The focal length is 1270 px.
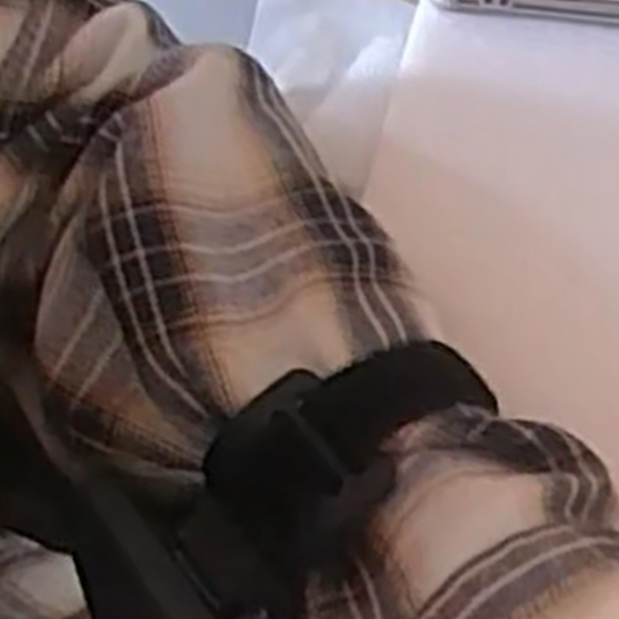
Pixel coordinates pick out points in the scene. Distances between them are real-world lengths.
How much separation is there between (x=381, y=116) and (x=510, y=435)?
0.488ft

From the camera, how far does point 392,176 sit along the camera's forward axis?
1.261 ft

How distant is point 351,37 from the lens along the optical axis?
0.427m

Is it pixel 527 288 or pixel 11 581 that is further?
pixel 11 581

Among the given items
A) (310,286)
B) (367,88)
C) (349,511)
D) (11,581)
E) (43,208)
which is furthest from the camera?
(11,581)

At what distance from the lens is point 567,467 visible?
0.912ft

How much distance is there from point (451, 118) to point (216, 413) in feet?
0.471

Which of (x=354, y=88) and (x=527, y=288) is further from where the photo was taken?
(x=354, y=88)

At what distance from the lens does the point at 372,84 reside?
16.07 inches

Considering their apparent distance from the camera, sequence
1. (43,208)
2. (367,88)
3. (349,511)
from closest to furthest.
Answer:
(349,511), (43,208), (367,88)

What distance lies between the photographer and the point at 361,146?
391 millimetres

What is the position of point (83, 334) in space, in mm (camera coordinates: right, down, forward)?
(-56, 5, 323)

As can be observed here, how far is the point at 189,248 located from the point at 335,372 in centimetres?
4.7

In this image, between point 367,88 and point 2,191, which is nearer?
point 2,191

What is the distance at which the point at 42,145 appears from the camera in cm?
34.2

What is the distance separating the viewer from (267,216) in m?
0.324

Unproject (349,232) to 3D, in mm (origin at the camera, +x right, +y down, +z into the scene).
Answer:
(10, -20, 324)

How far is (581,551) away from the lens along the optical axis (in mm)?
256

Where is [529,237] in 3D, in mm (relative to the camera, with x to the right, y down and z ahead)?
(65, -21, 372)

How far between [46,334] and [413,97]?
14.3 cm

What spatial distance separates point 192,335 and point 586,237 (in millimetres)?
135

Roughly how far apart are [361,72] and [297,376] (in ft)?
0.522

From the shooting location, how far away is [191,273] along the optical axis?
0.990 ft
